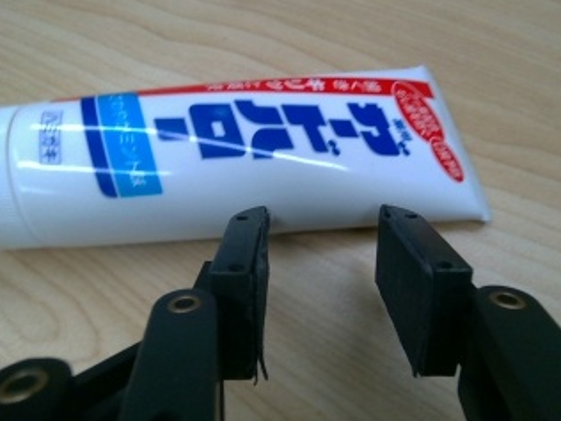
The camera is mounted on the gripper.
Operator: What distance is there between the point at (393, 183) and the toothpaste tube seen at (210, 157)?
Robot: Approximately 5.5 centimetres.
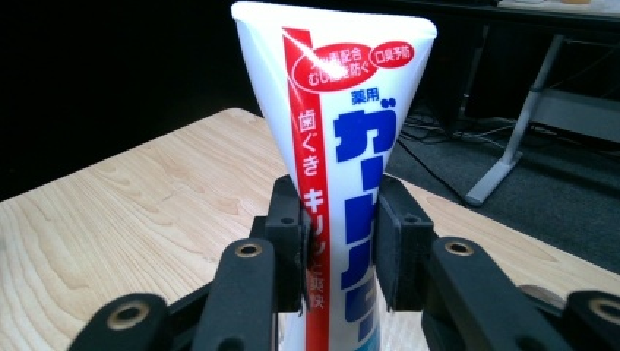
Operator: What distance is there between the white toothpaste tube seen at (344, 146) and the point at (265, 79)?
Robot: Approximately 2.6 centimetres.
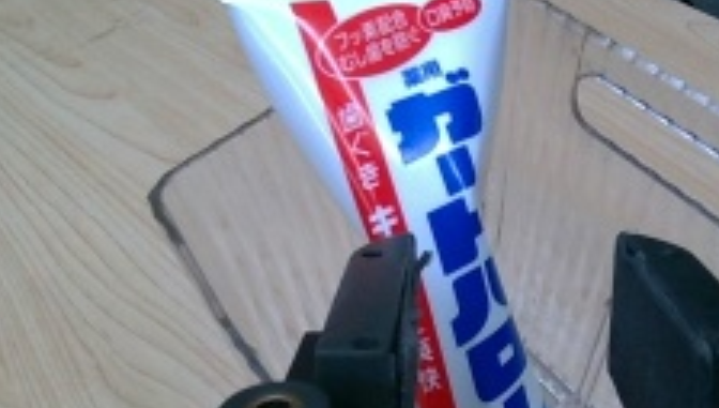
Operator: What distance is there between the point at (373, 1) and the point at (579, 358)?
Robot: Approximately 12.6 centimetres.
